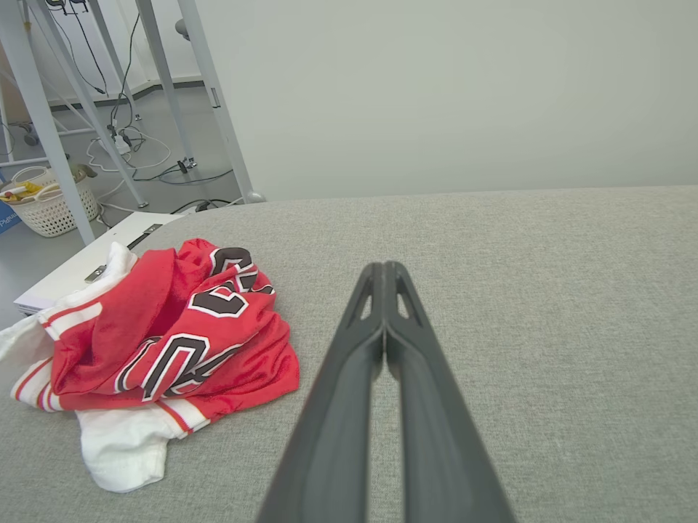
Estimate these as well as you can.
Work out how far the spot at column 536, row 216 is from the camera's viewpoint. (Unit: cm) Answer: Maybe 37.4 cm.
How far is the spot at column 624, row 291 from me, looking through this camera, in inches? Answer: It's 10.7 in away.
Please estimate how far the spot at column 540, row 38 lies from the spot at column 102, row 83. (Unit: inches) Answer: approx 104.6 in
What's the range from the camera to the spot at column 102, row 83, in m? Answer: It's 2.239 m away.
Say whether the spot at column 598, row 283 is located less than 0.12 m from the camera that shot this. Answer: No.
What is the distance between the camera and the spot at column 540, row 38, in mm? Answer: The camera is 498 mm from the spot at column 540, row 38.
